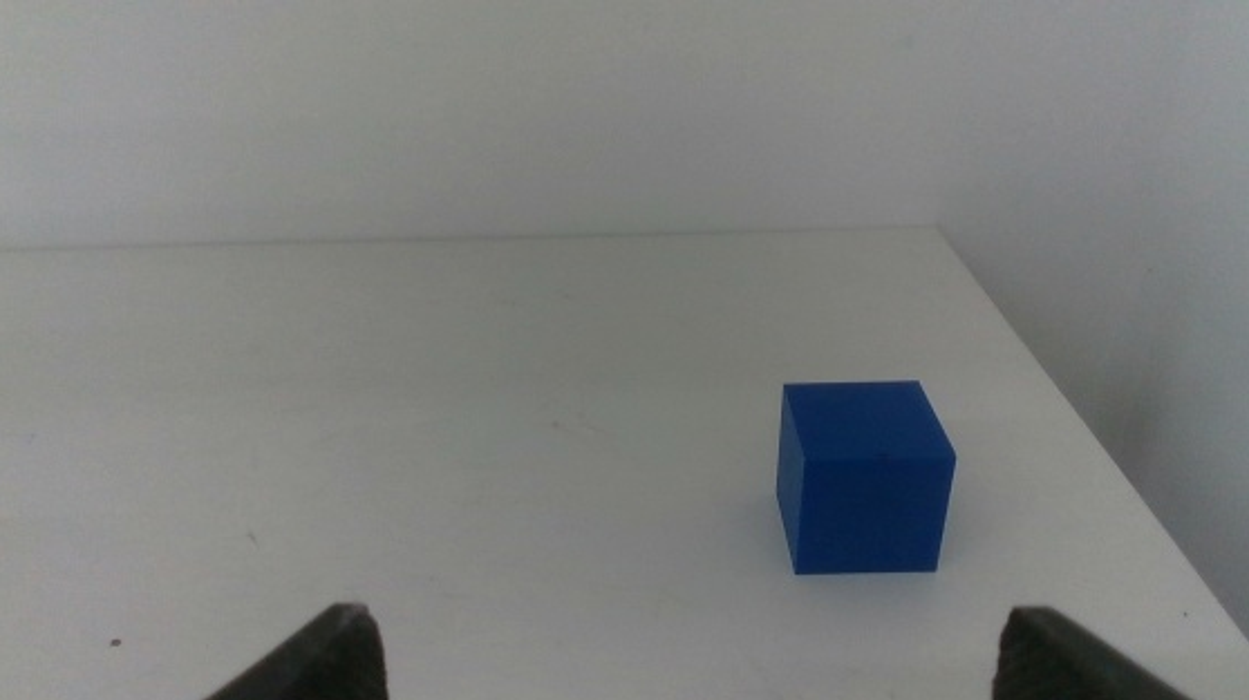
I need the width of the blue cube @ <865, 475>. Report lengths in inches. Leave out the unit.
2.5
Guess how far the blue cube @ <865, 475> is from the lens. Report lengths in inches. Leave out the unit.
13.4
